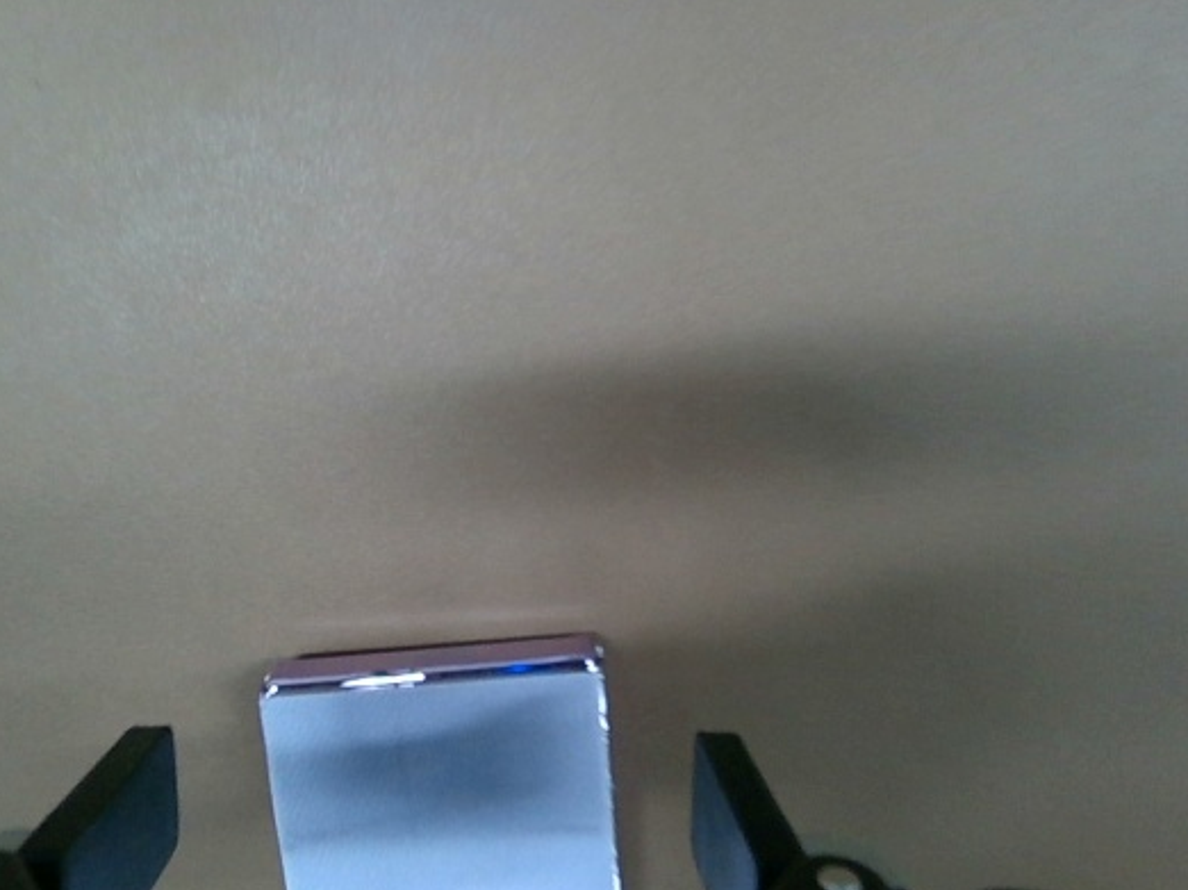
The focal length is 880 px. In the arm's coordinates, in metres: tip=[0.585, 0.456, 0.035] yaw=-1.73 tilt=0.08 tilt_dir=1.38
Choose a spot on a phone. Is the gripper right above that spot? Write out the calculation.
Phone: pixel (449, 818)
Going straight down, the gripper lands at: (457, 709)
Error right in the picture: about -0.002 m
Error up in the picture: about -0.026 m
Picture right, in the arm's axes = (cos(yaw), sin(yaw)) = (cos(-1.73), sin(-1.73)) = (-0.159, -0.987)
Picture up, in the arm's axes = (-sin(yaw), cos(yaw)) = (0.987, -0.159)
Move = error right * picture right + error up * picture up = -0.002 * (-0.159, -0.987) + (-0.026) * (0.987, -0.159) = (-0.025, 0.006) m
Goal = tip + move = (0.585, 0.456) + (-0.025, 0.006) = (0.560, 0.462) m
Length of the move = sqrt((-0.025)^2 + 0.006^2) = 0.026 m
Lined up (within 0.02 m)? 0.026 >= 0.02, so no
